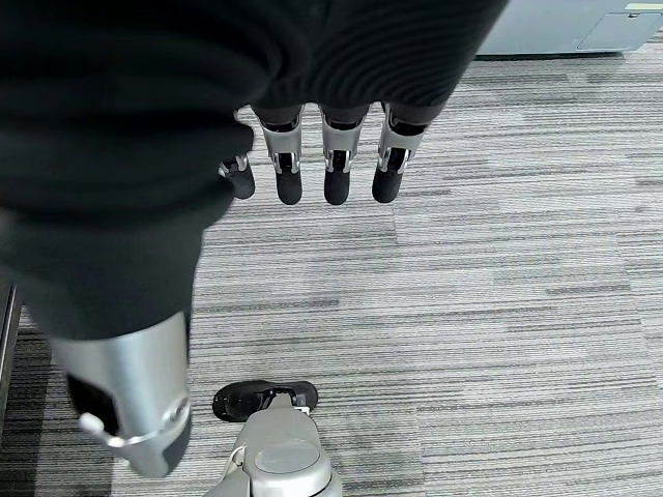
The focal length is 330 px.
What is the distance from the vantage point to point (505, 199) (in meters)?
0.682

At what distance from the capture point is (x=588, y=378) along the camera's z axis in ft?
1.932

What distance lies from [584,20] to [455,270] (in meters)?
0.589

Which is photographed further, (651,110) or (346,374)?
(651,110)

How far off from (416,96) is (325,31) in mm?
37

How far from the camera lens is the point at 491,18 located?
0.072 metres

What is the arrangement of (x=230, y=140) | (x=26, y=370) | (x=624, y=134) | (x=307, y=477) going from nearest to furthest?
(x=230, y=140) < (x=307, y=477) < (x=26, y=370) < (x=624, y=134)

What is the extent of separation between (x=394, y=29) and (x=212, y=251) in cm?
64.0

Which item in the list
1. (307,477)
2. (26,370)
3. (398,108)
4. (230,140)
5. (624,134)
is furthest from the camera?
(624,134)

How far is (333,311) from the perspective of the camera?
24.77 inches

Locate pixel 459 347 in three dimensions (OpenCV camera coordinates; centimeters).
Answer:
(26.9, 15.5, 60.7)

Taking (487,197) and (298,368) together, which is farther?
(487,197)

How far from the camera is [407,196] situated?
27.17 inches

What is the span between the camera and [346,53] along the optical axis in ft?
0.253

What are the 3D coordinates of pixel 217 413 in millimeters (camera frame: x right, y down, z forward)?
(-172, 265, 581)

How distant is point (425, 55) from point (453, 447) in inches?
25.44

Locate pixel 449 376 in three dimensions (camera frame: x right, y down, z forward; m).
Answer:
(0.245, 0.204, 0.595)

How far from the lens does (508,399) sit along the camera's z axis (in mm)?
583

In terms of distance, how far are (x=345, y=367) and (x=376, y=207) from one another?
328mm

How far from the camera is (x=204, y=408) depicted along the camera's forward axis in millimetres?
594

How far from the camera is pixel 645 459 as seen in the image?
0.552m

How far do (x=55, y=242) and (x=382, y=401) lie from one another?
61.5 centimetres
